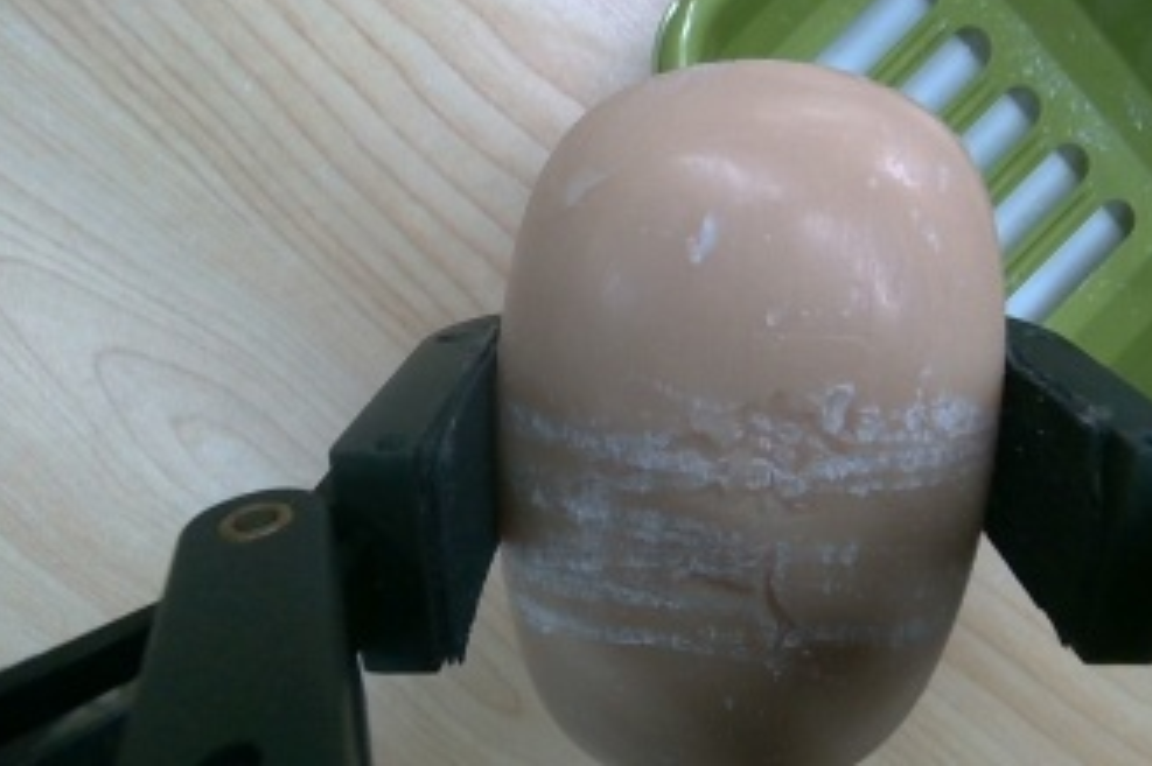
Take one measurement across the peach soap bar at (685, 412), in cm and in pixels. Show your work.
True span: about 5.4 cm
Edge pixels: (502, 412), (996, 412)
Span in pixels = 996 - 502 = 494 px
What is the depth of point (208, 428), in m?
0.172
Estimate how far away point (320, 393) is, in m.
0.173
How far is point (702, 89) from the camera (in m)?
0.080
